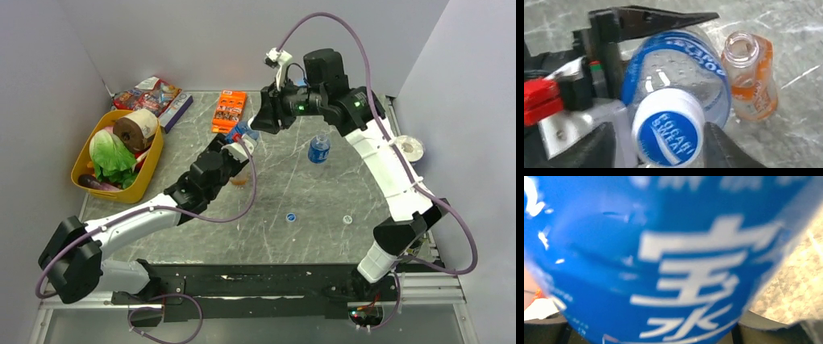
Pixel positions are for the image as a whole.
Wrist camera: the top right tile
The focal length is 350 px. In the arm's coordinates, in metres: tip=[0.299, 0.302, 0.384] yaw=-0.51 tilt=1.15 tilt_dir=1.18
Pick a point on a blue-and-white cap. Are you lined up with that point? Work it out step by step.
Blue-and-white cap: pixel (668, 130)
Where the gripper would land, going straight down: (657, 130)
Gap right in the image: about 0.007 m
Gap up in the image: about -0.001 m
Image right, in the arm's axes = (cos(yaw), sin(yaw)) = (cos(-0.51), sin(-0.51)) = (0.873, -0.488)
Image up, in the arm's axes = (-sin(yaw), cos(yaw)) = (0.488, 0.873)
Move = gap right * image right + gap up * image up = 0.007 * (0.873, -0.488) + (-0.001) * (0.488, 0.873) = (0.006, -0.004) m
New position = tip + move = (0.299, 0.302) + (0.006, -0.004) = (0.305, 0.298) m
Length of the move = sqrt(0.006^2 + (-0.004)^2) = 0.007 m
Lined up (within 0.02 m)? 0.007 < 0.02, so yes
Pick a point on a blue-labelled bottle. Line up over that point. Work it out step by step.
Blue-labelled bottle: pixel (682, 67)
Where the gripper would land, going straight down: (657, 130)
Gap right in the image: about 0.004 m
Gap up in the image: about 0.036 m
Image right, in the arm's axes = (cos(yaw), sin(yaw)) = (cos(-0.51), sin(-0.51)) = (0.873, -0.488)
Image up, in the arm's axes = (-sin(yaw), cos(yaw)) = (0.488, 0.873)
Move = gap right * image right + gap up * image up = 0.004 * (0.873, -0.488) + 0.036 * (0.488, 0.873) = (0.021, 0.029) m
New position = tip + move = (0.299, 0.302) + (0.021, 0.029) = (0.320, 0.331) m
Length of the move = sqrt(0.021^2 + 0.029^2) = 0.036 m
Lined up before moving (within 0.02 m)? 0.036 >= 0.02, so no
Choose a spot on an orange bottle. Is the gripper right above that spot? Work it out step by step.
Orange bottle: pixel (751, 79)
Where the gripper would land, going straight down: (657, 130)
Gap right in the image: about 0.032 m
Gap up in the image: about 0.073 m
Image right, in the arm's axes = (cos(yaw), sin(yaw)) = (cos(-0.51), sin(-0.51)) = (0.873, -0.488)
Image up, in the arm's axes = (-sin(yaw), cos(yaw)) = (0.488, 0.873)
Move = gap right * image right + gap up * image up = 0.032 * (0.873, -0.488) + 0.073 * (0.488, 0.873) = (0.064, 0.048) m
New position = tip + move = (0.299, 0.302) + (0.064, 0.048) = (0.363, 0.350) m
Length of the move = sqrt(0.064^2 + 0.048^2) = 0.080 m
Lined up (within 0.02 m)? 0.080 >= 0.02, so no
